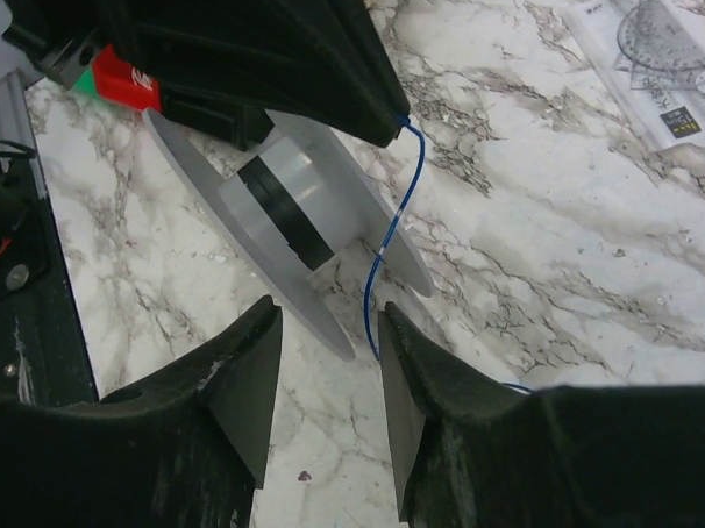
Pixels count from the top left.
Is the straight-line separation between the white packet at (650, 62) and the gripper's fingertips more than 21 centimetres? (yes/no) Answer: Yes
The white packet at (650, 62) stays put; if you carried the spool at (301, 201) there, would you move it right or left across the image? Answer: Right
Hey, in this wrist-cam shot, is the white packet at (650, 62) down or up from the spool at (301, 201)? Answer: Up
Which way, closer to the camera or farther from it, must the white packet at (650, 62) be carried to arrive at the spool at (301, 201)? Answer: Closer
